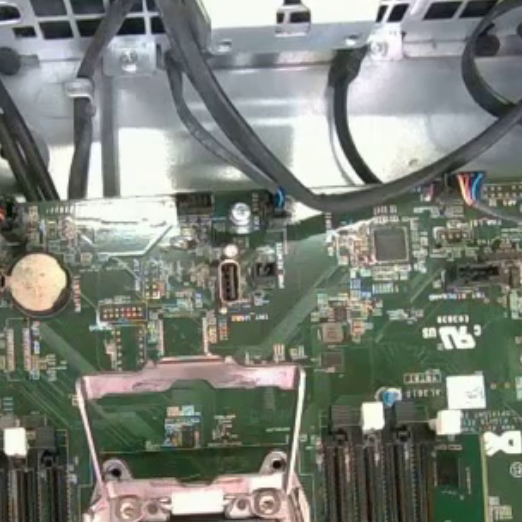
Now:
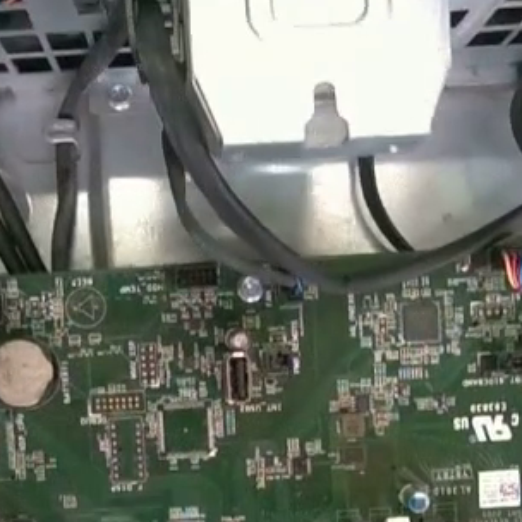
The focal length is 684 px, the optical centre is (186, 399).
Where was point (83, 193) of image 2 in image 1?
[96, 142]
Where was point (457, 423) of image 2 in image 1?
[426, 332]
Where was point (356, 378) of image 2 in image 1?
[334, 292]
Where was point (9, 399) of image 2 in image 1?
[27, 303]
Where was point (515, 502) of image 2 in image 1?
[481, 404]
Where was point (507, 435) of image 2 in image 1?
[471, 344]
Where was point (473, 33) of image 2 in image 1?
[427, 4]
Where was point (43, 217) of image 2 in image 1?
[61, 163]
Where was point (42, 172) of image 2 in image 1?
[61, 126]
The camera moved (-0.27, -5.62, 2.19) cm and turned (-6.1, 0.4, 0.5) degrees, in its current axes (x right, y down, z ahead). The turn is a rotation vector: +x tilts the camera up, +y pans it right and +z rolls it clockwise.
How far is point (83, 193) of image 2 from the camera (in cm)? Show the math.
Same point in image 1: (96, 142)
Lens distortion: small
With the camera's turn undone = (96, 142) rotated by (6.1, -0.4, -0.5) degrees = (84, 56)
Disparity in y = 56 - 193 = -137 px
Pixels from centre = 56 - 399 = -343 px
Depth = (focal length * move down - pixels from centre * move ahead) / disparity = (684 * (-5.62) - (-343) * 2.19) / (-137) = (-3844.08 - (-751.17)) / (-137) = -3092.91 / (-137) = 22.6 cm
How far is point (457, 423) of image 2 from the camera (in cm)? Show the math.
Same point in image 1: (426, 332)
Lens distortion: small
With the camera's turn undone = (426, 332) rotated by (6.1, -0.4, -0.5) degrees = (424, 256)
Disparity in y = 256 - 423 = -167 px
Pixels from centre = 256 - 399 = -143 px
Depth = (focal length * move down - pixels from centre * move ahead) / disparity = (684 * (-5.62) - (-143) * 2.19) / (-167) = (-3844.08 - (-313.17)) / (-167) = -3530.91 / (-167) = 21.1 cm
